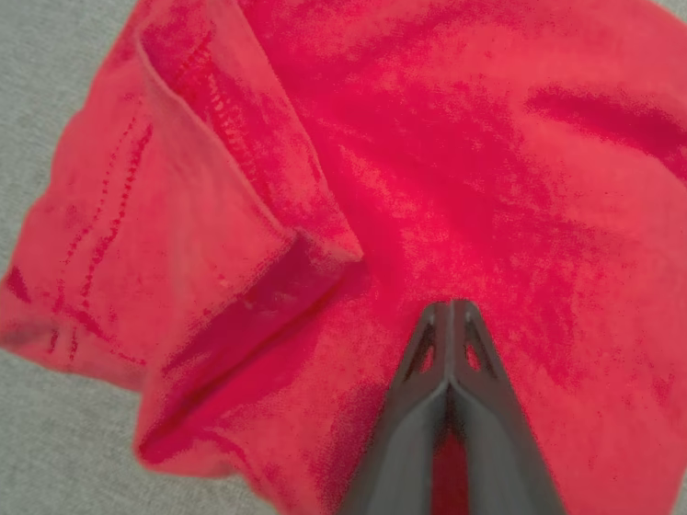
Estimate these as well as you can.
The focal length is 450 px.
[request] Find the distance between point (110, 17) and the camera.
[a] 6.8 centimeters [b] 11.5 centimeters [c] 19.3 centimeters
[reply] [c]
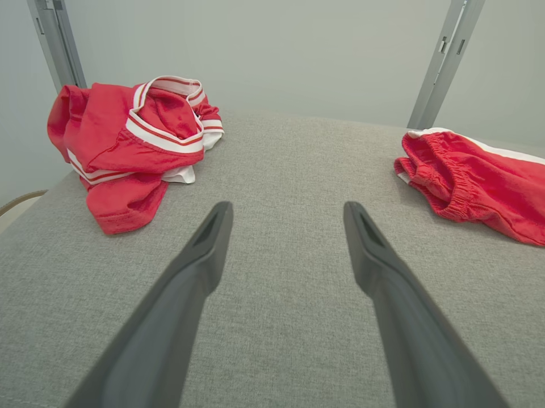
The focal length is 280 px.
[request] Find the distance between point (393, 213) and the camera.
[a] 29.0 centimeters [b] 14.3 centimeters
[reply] [a]
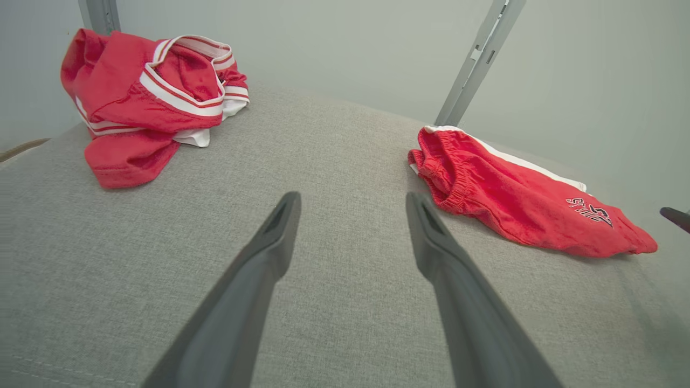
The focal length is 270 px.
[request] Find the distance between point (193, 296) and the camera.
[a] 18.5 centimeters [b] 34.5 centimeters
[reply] [a]
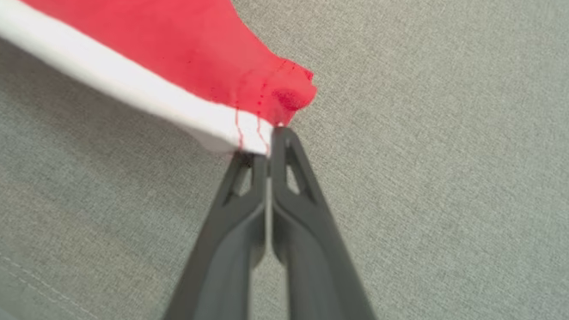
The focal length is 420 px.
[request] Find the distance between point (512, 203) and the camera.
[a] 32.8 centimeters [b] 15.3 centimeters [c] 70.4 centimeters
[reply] [a]
